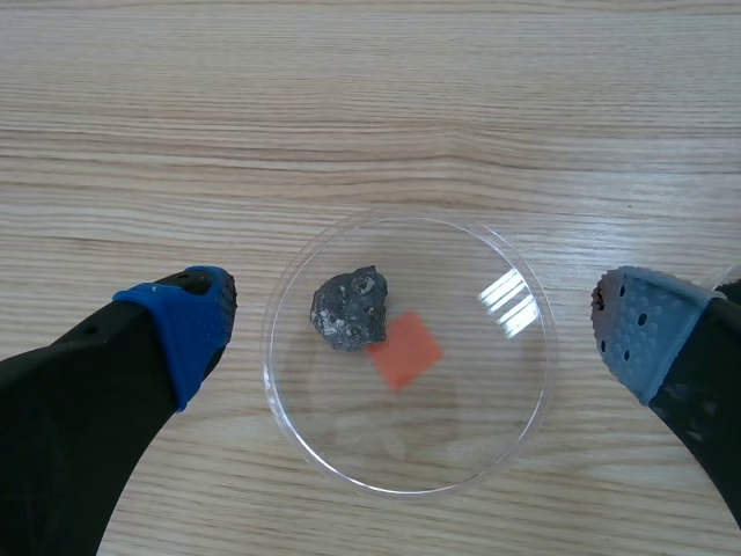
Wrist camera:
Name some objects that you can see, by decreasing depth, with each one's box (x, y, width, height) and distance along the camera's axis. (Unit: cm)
- clear plastic petri dish: [263, 210, 294, 289], 15.8 cm
- orange paper square: [367, 310, 76, 82], 15.6 cm
- dark gray rock: [310, 266, 78, 85], 15.5 cm

